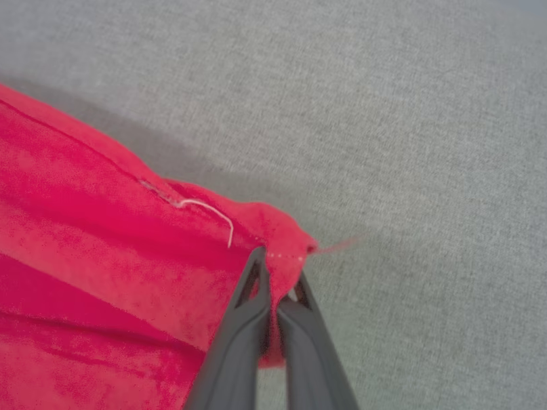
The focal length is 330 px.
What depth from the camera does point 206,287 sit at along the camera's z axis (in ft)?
0.52

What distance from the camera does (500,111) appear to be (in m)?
0.21

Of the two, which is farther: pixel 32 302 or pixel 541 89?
pixel 541 89

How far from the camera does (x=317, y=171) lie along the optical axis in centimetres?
18.8

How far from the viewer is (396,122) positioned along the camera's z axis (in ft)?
0.66

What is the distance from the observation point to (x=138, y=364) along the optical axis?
153 mm

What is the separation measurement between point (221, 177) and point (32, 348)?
0.390 feet

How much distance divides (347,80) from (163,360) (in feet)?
0.60

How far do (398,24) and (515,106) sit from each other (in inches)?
3.66

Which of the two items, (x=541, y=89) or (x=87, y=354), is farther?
(x=541, y=89)

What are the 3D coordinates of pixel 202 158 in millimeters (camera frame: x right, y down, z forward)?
(-38, -25, 183)

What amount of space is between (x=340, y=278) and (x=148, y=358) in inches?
3.92

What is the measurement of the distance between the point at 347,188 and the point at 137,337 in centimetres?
12.9

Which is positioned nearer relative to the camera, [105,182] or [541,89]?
[105,182]

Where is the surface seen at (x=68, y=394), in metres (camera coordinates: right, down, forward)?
(-0.091, 0.084, 0.148)

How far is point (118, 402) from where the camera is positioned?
14.9 cm

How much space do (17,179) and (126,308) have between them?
84mm

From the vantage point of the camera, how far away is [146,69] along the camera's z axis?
19.2cm

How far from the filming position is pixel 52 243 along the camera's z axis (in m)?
0.16

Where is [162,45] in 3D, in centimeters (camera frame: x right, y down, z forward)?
(-6.6, -9.5, 19.8)

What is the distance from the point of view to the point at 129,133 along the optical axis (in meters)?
0.18
